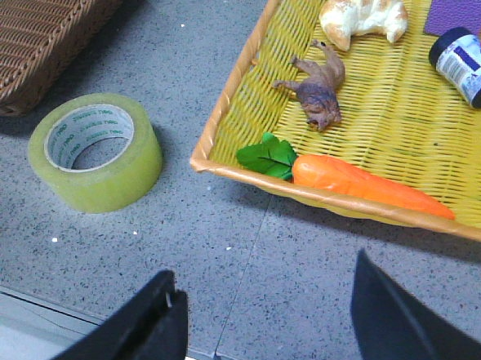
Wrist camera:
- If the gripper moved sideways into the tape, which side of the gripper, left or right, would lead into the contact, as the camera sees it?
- Left
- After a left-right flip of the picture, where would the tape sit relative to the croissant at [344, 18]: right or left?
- Right
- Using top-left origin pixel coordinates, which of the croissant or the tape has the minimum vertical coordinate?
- The croissant
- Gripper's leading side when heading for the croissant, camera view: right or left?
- Right
